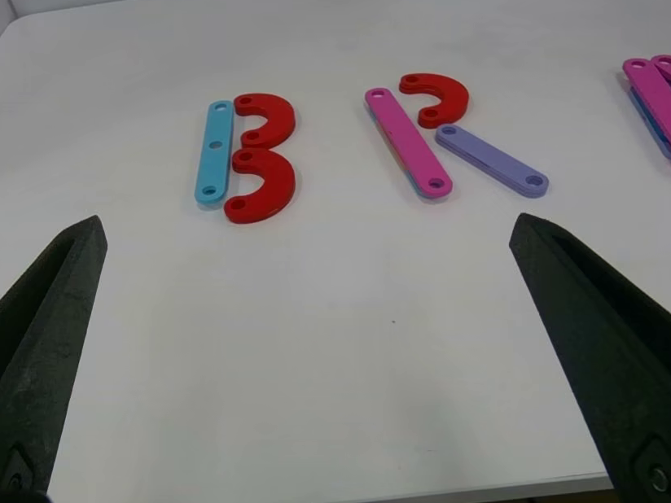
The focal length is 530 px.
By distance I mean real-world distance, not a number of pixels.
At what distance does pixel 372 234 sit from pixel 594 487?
160 mm

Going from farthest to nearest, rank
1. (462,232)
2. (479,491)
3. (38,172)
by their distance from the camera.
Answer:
1. (38,172)
2. (462,232)
3. (479,491)

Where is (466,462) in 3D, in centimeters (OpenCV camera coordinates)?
(5.3, 8.6, 22.2)

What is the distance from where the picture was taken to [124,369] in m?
0.256

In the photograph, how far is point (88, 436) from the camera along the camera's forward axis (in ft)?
0.761

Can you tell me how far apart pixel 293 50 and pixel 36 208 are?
26.2 cm

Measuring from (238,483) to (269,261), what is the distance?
12.5 cm

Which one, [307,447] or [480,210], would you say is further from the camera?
[480,210]

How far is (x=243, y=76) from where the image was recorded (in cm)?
44.8

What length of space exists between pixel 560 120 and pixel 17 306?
36.8 centimetres

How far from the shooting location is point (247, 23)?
52.7 cm

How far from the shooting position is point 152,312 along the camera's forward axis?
0.279 metres

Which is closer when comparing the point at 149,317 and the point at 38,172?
the point at 149,317

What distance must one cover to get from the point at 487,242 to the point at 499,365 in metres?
0.077

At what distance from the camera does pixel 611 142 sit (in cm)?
35.4

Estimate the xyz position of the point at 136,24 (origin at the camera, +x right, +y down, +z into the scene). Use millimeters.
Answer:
(-219, -250, 553)

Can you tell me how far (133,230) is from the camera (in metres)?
0.325

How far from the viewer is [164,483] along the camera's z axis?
0.217 meters

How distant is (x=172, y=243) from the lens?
0.315 meters

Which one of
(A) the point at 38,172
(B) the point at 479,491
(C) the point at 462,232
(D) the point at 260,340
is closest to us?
(B) the point at 479,491

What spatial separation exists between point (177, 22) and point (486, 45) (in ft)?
1.052

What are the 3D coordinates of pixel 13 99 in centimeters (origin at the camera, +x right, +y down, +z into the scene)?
(-30.3, -14.3, 45.9)
